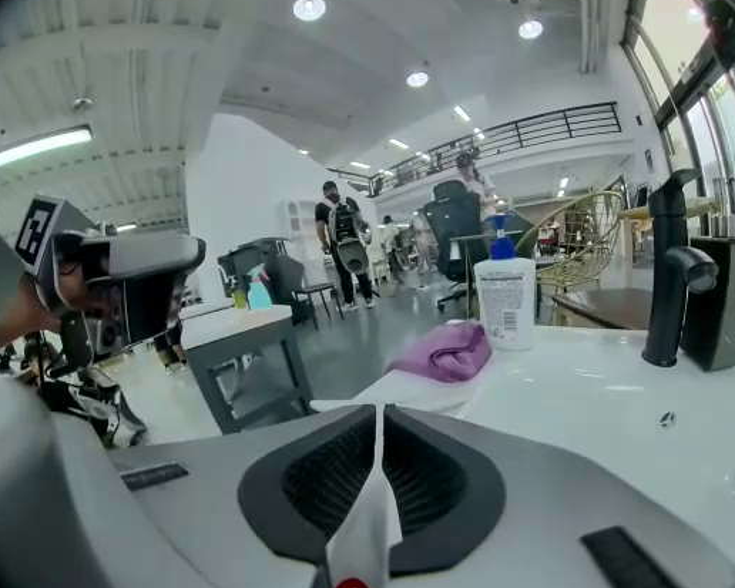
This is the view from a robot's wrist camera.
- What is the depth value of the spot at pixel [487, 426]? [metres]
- 0.139 metres
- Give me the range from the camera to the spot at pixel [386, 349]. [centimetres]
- 146.7 centimetres
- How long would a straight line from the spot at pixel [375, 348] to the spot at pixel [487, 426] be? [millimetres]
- 1426 millimetres
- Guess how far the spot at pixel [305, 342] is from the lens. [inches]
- 76.5 inches
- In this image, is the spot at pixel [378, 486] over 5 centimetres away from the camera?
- yes
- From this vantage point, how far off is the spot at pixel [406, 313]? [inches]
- 86.1 inches
